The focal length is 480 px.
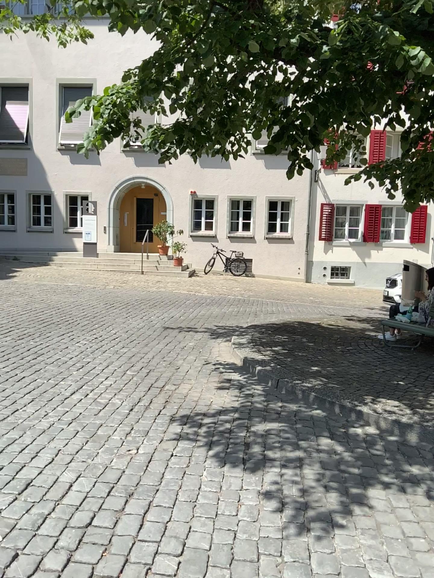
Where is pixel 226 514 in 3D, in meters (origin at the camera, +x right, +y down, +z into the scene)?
(0.04, 1.21, 2.57)

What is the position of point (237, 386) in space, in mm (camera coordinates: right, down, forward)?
(189, 962, 4691)

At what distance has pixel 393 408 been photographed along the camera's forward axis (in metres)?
4.11

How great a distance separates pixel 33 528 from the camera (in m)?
2.38

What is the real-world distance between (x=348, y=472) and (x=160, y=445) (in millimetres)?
1276

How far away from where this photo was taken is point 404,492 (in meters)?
2.87

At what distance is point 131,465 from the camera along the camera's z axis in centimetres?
308

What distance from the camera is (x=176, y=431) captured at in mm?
3627

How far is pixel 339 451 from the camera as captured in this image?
11.1 feet

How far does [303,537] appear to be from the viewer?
2414 mm

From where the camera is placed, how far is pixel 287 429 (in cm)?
374

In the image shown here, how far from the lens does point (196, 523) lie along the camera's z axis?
2.48 meters

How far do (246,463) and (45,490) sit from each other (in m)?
1.24

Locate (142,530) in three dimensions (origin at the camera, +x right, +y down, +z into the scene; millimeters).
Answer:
(-376, 1214, 2404)
